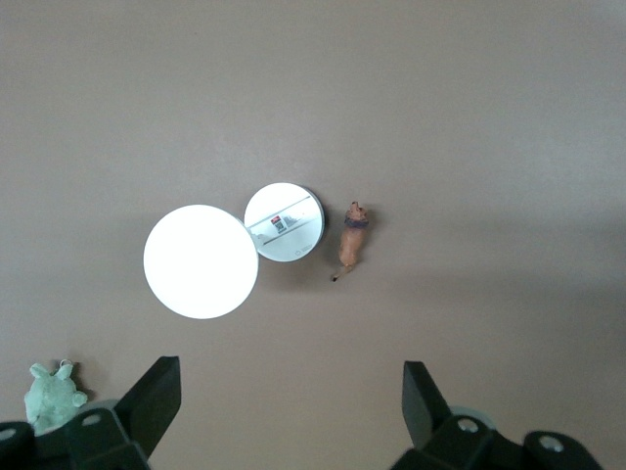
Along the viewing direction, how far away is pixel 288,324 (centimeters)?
61.6 centimetres.

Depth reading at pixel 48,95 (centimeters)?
62.1 centimetres.

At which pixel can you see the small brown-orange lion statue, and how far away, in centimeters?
351,242, 53.1 centimetres

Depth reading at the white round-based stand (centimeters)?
57.5 centimetres.

